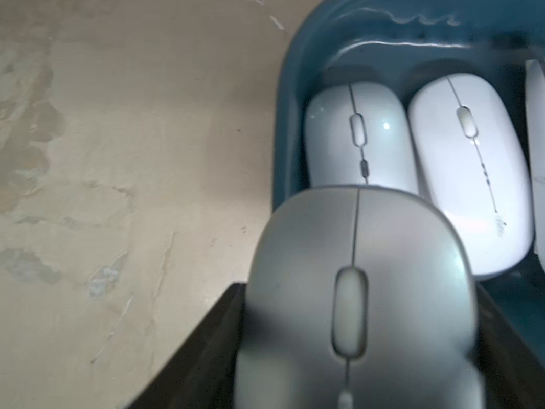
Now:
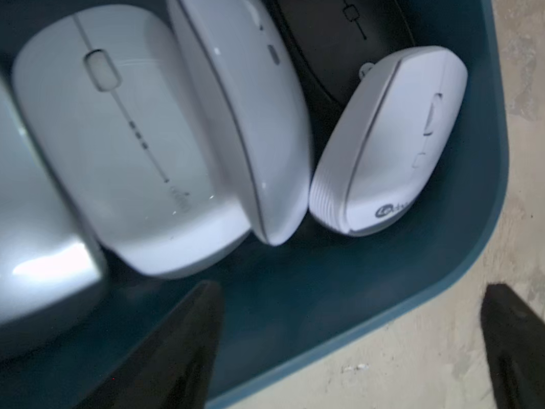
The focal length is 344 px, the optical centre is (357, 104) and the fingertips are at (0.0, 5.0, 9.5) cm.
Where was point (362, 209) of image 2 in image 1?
out of view
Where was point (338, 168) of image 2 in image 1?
out of view
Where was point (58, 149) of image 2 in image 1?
[435, 170]
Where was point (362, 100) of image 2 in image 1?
out of view
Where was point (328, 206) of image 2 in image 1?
out of view
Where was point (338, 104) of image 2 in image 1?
out of view
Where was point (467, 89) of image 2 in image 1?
out of view
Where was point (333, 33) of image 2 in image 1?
out of view
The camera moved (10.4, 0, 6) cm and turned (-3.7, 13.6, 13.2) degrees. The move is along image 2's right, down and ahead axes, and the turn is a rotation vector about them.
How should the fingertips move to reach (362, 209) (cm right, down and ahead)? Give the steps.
Match in image 1: out of view, so can't triangulate
Estimated depth ≈ 14.5 cm
Right of the camera ≈ 0.2 cm
Down from the camera ≈ 4.2 cm
From the fingertips = (right, down, depth) - fingertips = (0.2, 4.2, 14.5) - (0.0, 5.0, 9.5) = (0.2, -0.8, 5.0) cm
Is that point where the fingertips would close? no
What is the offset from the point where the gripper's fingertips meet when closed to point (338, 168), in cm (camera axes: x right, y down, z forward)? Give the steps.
Match in image 1: out of view, so can't triangulate
Estimated depth ≈ 14.3 cm
Right of the camera ≈ -0.8 cm
Down from the camera ≈ 2.5 cm
From the fingertips = (right, down, depth) - fingertips = (-0.8, 2.5, 14.3) - (0.0, 5.0, 9.5) = (-0.8, -2.5, 4.8) cm
Is that point where the fingertips would close? no
